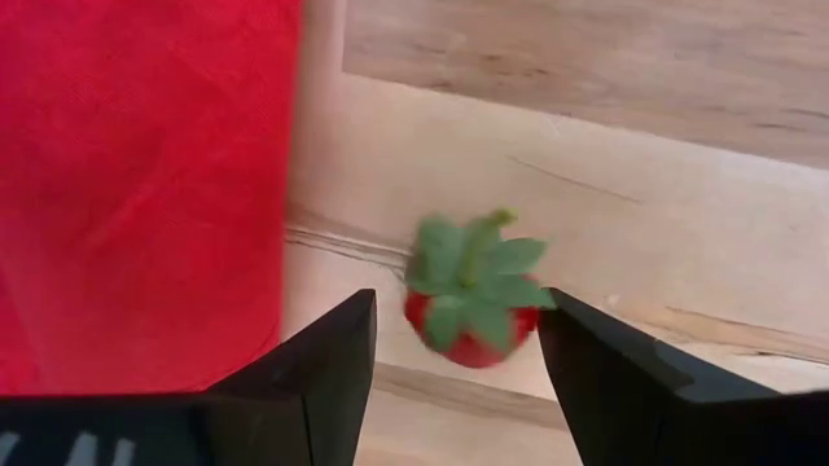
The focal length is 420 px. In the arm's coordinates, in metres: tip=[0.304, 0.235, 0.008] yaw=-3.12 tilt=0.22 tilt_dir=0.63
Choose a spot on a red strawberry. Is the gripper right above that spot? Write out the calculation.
Red strawberry: pixel (472, 312)
Spot straight below the gripper: (463, 305)
Gap right in the picture ≈ 0.003 m
Gap up in the picture ≈ 0.001 m
Picture right, in the arm's axes = (cos(yaw), sin(yaw)) = (cos(-3.12), sin(-3.12)) = (-1.000, -0.022)
Picture up, in the arm's axes = (-sin(yaw), cos(yaw)) = (0.022, -1.000)
Move = gap right × picture right + gap up × picture up = 0.003 × (-1.000, -0.022) + 0.001 × (0.022, -1.000) = (-0.003, -0.001) m
Target = tip + move = (0.304, 0.235) + (-0.003, -0.001) = (0.301, 0.234) m
Distance to move = √((-0.003)² + (-0.001)²) = 0.003 m
Lined up (within 0.02 m)? 0.003 < 0.02, so yes
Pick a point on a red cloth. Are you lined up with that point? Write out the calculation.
Red cloth: pixel (143, 181)
Spot straight below the gripper: (463, 305)
Gap right in the picture ≈ -0.065 m
Gap up in the picture ≈ 0.036 m
Picture right, in the arm's axes = (cos(yaw), sin(yaw)) = (cos(-3.12), sin(-3.12)) = (-1.000, -0.022)
Picture up, in the arm's axes = (-sin(yaw), cos(yaw)) = (0.022, -1.000)
Move = gap right × picture right + gap up × picture up = -0.065 × (-1.000, -0.022) + 0.036 × (0.022, -1.000) = (0.066, -0.035) m
Target = tip + move = (0.304, 0.235) + (0.066, -0.035) = (0.370, 0.200) m
Distance to move = √(0.066² + (-0.035)²) = 0.075 m
Lined up (within 0.02 m)? 0.075 ≥ 0.02, so no
